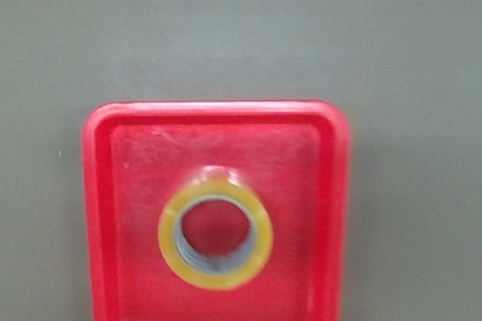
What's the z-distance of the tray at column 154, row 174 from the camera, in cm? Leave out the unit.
47.1
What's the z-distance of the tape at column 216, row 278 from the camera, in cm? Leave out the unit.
43.5
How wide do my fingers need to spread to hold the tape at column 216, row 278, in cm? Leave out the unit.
11.3
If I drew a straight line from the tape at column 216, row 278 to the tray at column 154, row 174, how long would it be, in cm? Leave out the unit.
13.0
